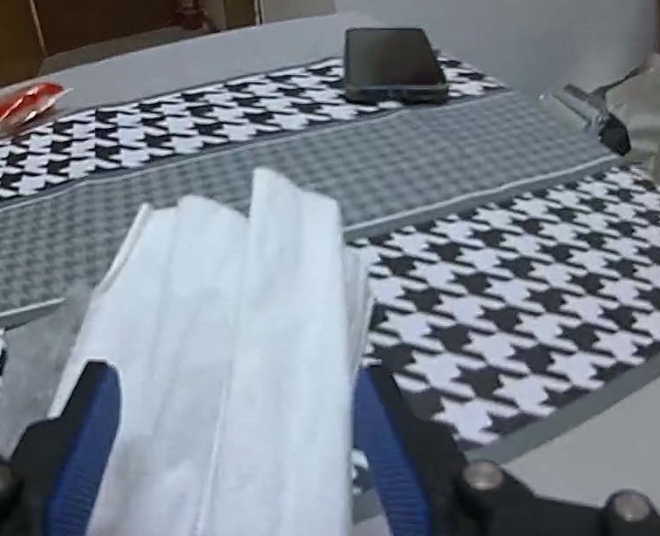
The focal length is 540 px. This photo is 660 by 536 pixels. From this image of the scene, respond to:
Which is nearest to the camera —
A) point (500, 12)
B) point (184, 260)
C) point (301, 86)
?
point (184, 260)

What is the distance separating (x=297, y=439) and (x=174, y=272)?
65 mm

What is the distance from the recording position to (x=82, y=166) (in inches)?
12.44

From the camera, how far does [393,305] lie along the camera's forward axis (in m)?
0.21

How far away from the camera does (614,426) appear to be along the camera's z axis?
0.16m

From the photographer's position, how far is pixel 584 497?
146 mm

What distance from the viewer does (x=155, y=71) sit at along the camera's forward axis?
1.494 ft

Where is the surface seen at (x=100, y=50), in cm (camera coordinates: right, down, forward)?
(-150.8, -146.9, 314.5)

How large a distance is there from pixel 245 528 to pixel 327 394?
0.04 meters

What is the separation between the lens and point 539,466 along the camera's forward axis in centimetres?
15.6

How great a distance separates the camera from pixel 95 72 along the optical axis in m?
0.47

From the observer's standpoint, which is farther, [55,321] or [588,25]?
[588,25]

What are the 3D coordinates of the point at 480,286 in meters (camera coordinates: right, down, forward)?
(0.064, 0.008, 0.221)

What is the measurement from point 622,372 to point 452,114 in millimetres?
224

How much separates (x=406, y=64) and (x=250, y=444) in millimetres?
351

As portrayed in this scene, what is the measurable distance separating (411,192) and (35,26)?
379.8cm

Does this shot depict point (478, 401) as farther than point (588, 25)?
No

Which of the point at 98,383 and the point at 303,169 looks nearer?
the point at 98,383

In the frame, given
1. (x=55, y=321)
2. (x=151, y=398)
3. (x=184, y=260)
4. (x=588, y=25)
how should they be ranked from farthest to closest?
(x=588, y=25)
(x=55, y=321)
(x=184, y=260)
(x=151, y=398)

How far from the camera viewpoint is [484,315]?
208mm

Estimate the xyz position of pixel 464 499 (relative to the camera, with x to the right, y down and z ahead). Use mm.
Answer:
(22, 36, 77)

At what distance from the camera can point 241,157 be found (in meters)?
0.31

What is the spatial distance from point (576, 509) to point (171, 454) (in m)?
0.09
